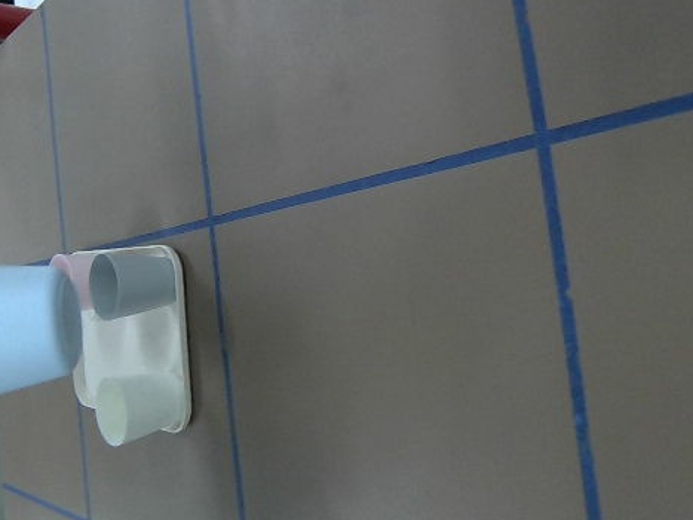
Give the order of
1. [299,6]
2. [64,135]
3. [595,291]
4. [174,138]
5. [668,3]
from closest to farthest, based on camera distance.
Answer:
[668,3], [595,291], [299,6], [174,138], [64,135]

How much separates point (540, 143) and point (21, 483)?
3.758 ft

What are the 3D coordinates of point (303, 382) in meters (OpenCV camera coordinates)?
(-0.041, 0.115, 0.649)

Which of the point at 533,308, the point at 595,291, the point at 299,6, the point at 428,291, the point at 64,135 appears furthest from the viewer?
the point at 64,135

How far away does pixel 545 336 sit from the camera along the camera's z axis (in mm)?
468

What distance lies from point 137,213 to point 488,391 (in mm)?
536

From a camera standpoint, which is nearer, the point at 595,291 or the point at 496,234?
the point at 595,291

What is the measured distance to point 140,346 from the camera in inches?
34.08

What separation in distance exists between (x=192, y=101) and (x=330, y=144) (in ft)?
0.759

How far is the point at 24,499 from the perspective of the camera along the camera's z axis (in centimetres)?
121.1

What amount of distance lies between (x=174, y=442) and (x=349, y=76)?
1.623ft

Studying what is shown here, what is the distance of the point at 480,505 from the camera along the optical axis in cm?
51.6

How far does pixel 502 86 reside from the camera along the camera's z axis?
0.478 metres

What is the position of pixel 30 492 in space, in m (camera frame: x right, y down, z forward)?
(-0.549, 0.404, 1.186)

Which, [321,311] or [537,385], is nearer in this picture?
[537,385]

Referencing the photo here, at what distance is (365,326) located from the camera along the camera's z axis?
58.8cm

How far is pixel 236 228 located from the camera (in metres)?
0.709

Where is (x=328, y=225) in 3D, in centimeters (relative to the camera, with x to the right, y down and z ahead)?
(-1.6, -3.1, 61.1)

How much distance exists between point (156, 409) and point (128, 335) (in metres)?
0.160

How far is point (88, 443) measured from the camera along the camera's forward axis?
1.002 m

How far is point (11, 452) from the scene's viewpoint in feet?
4.106

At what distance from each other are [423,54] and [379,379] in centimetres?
26.6

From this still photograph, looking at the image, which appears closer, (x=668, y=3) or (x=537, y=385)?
(x=668, y=3)
